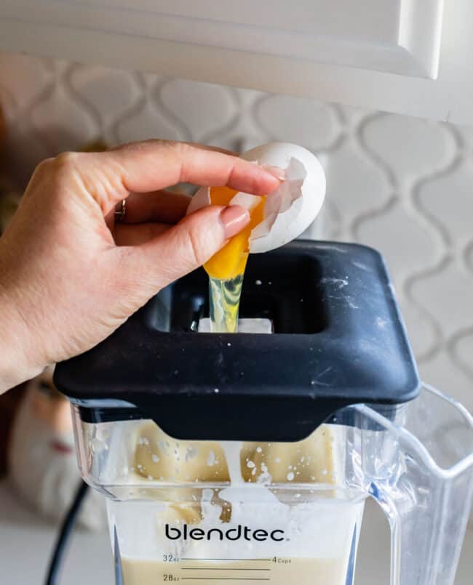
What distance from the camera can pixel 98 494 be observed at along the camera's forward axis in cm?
81

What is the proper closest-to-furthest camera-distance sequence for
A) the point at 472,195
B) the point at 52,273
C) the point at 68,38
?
the point at 52,273 → the point at 68,38 → the point at 472,195

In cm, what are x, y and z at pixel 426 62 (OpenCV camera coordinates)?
(10, -13, 45)

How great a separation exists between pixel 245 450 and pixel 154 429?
51 millimetres

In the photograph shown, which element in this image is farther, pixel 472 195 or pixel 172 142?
pixel 472 195

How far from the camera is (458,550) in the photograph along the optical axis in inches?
17.9

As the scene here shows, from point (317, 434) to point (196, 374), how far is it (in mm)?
91

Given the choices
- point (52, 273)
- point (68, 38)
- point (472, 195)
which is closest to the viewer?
point (52, 273)

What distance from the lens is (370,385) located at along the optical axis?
15.9 inches

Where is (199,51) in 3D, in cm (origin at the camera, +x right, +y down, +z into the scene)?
(-2, -14, 49)

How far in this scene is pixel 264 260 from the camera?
0.52 m

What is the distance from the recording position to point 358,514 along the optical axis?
1.59 feet

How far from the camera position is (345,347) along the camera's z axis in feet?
1.39

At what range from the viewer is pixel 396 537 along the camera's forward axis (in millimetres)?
454

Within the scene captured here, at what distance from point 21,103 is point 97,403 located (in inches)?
16.0

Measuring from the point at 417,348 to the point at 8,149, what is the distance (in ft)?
1.37

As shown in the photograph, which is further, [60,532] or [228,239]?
[60,532]

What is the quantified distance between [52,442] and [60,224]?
0.40 meters

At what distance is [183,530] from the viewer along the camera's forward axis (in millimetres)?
472

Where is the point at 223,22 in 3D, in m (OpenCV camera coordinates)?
(-0.01, -0.15, 0.47)

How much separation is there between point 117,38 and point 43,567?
0.52 m

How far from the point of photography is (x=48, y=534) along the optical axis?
32.3 inches

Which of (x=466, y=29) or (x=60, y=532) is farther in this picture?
(x=60, y=532)
